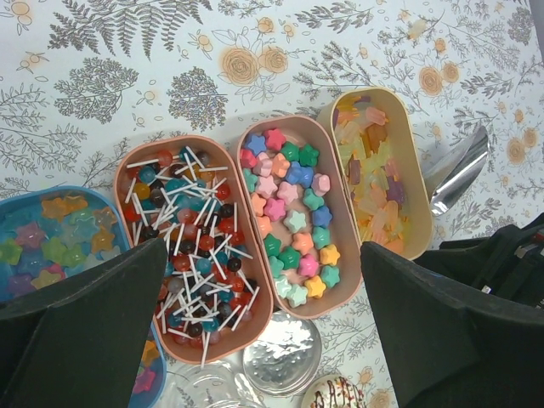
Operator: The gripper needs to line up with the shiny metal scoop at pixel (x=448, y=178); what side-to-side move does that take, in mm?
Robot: 208 millimeters right
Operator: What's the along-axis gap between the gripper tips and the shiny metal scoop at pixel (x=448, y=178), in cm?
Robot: 18.5 centimeters
